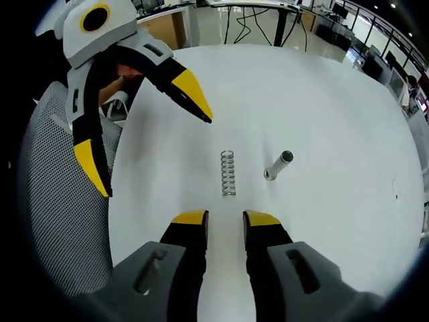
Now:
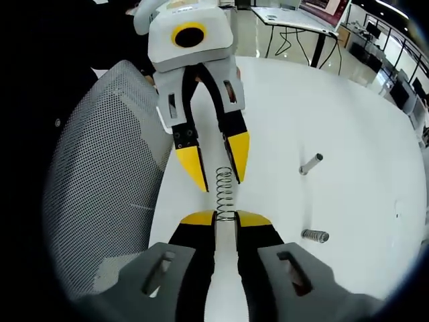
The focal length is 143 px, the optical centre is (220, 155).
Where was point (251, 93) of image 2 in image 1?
hidden
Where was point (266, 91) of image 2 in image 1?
[216, 79]
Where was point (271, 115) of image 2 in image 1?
[222, 106]
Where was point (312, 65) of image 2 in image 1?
[274, 45]
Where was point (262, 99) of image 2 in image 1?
[211, 88]
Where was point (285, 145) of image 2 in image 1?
[243, 141]
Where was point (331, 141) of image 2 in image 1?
[305, 124]
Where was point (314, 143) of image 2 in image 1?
[283, 131]
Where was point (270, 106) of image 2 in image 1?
[221, 94]
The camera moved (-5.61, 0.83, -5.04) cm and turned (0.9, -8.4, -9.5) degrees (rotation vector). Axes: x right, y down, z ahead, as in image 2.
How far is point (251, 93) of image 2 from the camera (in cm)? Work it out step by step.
In image 1: hidden, so can't triangulate
Depth ≈ 30.8 cm
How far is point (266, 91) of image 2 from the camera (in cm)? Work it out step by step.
In image 1: (216, 79)
Lens distortion: too large to triangulate
Depth ≈ 30.8 cm
